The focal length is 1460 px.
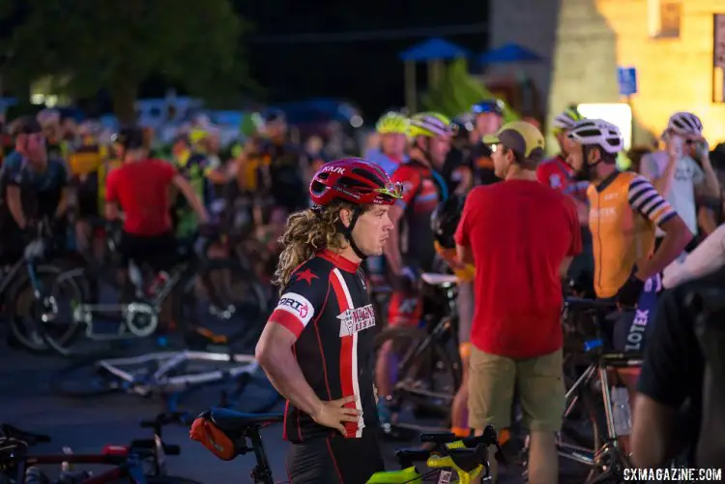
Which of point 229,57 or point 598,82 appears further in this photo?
point 229,57

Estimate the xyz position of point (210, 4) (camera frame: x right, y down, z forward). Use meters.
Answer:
(-4.94, -7.70, 47.44)

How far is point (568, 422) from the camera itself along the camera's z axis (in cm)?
857

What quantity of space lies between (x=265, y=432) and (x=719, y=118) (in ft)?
30.2

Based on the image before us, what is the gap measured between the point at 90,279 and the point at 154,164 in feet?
4.36

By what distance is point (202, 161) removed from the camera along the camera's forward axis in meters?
19.9

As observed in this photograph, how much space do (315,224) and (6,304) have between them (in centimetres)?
937

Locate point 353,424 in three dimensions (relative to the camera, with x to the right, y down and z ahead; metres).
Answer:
(-0.03, 0.64, 5.13)

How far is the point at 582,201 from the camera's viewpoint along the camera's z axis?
11102 millimetres

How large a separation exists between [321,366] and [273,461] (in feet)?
15.2

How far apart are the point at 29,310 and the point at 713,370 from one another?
36.6 feet

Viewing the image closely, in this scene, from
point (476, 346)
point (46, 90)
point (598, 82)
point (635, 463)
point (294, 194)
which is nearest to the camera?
point (635, 463)

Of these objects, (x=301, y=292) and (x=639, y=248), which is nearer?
(x=301, y=292)

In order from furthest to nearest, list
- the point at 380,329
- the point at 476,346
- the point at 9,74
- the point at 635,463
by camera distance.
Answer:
the point at 9,74 → the point at 380,329 → the point at 476,346 → the point at 635,463

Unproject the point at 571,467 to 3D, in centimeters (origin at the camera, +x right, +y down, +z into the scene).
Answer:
(128, 137, 894)

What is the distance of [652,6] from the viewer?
23.4 metres

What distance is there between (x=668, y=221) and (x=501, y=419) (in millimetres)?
1465

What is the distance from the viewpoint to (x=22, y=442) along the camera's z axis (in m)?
7.02

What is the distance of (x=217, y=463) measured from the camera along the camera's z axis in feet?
31.6

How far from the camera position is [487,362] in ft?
24.2

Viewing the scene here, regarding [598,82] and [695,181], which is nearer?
[695,181]

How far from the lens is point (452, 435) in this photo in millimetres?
5102

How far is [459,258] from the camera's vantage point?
7918 millimetres
